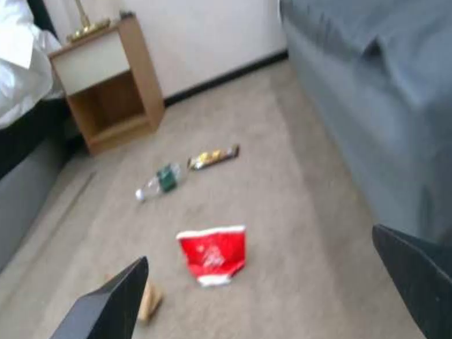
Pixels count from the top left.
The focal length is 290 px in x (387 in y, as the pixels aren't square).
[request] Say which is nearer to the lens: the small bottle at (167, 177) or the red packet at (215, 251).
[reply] The red packet
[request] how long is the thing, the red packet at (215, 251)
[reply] ~13.9cm
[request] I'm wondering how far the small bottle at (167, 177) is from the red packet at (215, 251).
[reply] ~43.5cm
